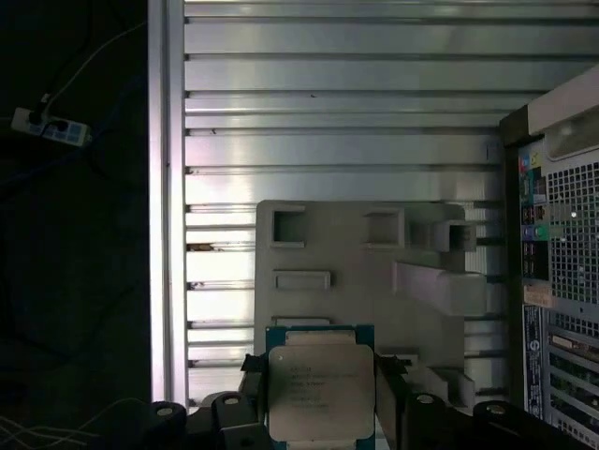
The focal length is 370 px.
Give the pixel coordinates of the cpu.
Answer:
[321, 385]

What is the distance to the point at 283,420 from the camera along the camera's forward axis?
0.466ft

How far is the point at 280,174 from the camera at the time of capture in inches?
15.13

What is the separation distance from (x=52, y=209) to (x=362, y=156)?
1.146m

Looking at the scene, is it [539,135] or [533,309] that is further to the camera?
[533,309]

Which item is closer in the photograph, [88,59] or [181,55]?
[181,55]

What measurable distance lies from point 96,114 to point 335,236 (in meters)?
1.124

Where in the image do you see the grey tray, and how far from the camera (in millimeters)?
[356, 258], 380 millimeters

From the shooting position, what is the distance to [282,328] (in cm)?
14.8

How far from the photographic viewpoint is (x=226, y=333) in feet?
1.247

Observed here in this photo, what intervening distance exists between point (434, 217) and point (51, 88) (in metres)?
1.313

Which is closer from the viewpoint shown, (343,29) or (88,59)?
(343,29)

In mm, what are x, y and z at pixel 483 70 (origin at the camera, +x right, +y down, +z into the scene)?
(199, -171, 396)

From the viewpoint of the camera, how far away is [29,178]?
115.9 cm

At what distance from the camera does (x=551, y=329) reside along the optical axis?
1.147ft

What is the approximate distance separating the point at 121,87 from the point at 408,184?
1139mm

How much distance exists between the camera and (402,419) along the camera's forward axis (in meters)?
0.110

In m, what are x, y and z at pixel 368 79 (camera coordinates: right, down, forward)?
(0.073, -0.159, 0.391)

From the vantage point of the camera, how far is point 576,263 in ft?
0.999

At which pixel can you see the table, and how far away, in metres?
(336, 94), 0.391 metres
